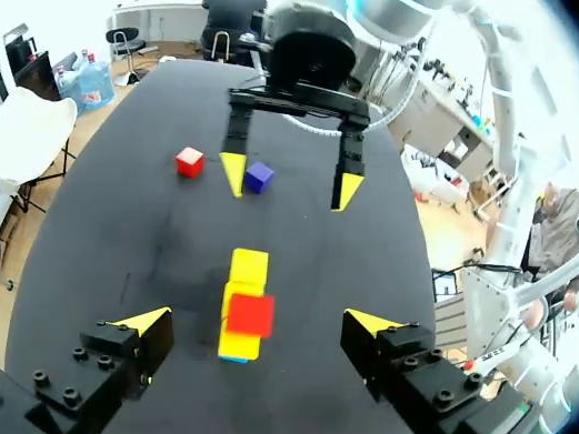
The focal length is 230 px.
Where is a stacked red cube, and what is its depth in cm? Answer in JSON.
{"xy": [251, 314], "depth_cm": 15.7}
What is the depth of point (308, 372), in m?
0.24
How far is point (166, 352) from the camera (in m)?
0.09
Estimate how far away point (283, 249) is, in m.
0.32
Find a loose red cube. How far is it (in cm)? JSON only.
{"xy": [190, 161], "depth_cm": 32.1}
